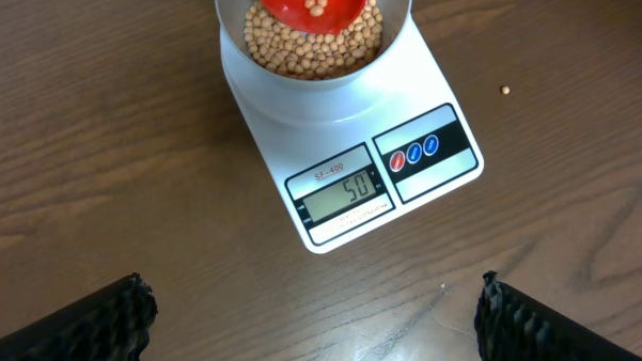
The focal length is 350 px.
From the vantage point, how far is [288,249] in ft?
0.89

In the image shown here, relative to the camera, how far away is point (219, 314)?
10.40 inches

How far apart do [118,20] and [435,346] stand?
372 millimetres

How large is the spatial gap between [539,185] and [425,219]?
98mm

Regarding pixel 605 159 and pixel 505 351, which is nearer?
pixel 505 351

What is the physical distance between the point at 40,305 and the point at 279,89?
0.25 meters

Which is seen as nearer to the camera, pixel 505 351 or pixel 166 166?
pixel 505 351

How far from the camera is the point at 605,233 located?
27.5cm

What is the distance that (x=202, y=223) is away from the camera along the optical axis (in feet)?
0.89

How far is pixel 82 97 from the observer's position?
0.28m

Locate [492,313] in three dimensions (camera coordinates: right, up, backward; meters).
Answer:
(0.045, -0.035, -0.091)

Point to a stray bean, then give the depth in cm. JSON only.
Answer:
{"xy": [504, 90], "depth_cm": 28.9}

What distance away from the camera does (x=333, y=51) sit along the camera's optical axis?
0.776 ft

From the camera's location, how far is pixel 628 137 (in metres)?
0.29

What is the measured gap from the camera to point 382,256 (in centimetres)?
27.1

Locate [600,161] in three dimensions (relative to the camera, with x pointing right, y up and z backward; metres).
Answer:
(0.229, 0.015, -0.283)

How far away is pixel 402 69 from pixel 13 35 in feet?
1.07

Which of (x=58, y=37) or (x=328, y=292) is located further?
(x=58, y=37)
